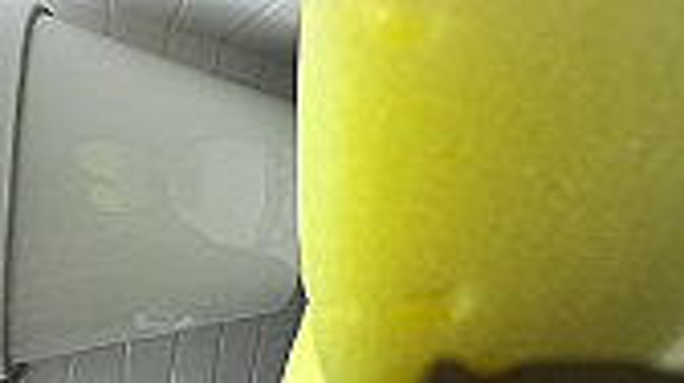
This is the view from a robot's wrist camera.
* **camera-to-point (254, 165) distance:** 50.7 cm
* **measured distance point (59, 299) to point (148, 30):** 42.2 cm
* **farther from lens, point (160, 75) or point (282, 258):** point (282, 258)
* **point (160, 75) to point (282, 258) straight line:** 30.0 cm
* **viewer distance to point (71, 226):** 38.9 cm
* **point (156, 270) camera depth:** 45.0 cm
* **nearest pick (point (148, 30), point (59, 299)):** point (59, 299)
